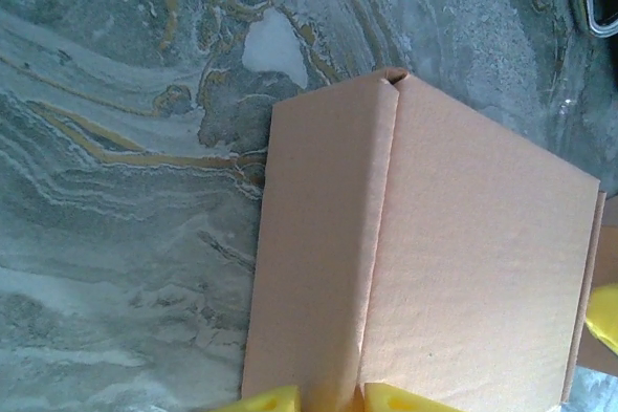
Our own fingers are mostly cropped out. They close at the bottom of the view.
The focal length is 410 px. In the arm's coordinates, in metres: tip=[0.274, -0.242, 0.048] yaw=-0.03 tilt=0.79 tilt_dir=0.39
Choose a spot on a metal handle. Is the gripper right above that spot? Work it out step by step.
Metal handle: pixel (615, 25)
Going straight down, the gripper lands at: (329, 407)
Offset right in the picture: about 0.238 m
Offset up in the picture: about 0.143 m
Picture right, in the arm's axes = (cos(yaw), sin(yaw)) = (cos(-0.03), sin(-0.03)) = (1.000, -0.030)
Picture up, in the arm's axes = (-sin(yaw), cos(yaw)) = (0.030, 1.000)
Move = offset right * picture right + offset up * picture up = 0.238 * (1.000, -0.030) + 0.143 * (0.030, 1.000) = (0.242, 0.136) m
Target = tip + move = (0.274, -0.242) + (0.242, 0.136) = (0.516, -0.106) m
Length of the move = sqrt(0.242^2 + 0.136^2) = 0.278 m
Lined up (within 0.02 m)? 0.278 >= 0.02, so no
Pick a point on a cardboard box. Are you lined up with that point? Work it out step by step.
Cardboard box: pixel (426, 248)
Going straight down, the gripper lands at: (329, 407)
Offset right in the picture: about 0.025 m
Offset up in the picture: about 0.035 m
Picture right, in the arm's axes = (cos(yaw), sin(yaw)) = (cos(-0.03), sin(-0.03)) = (1.000, -0.030)
Picture up, in the arm's axes = (-sin(yaw), cos(yaw)) = (0.030, 1.000)
Move = offset right * picture right + offset up * picture up = 0.025 * (1.000, -0.030) + 0.035 * (0.030, 1.000) = (0.026, 0.034) m
Target = tip + move = (0.274, -0.242) + (0.026, 0.034) = (0.300, -0.208) m
Length of the move = sqrt(0.026^2 + 0.034^2) = 0.043 m
Lined up (within 0.02 m)? 0.043 >= 0.02, so no
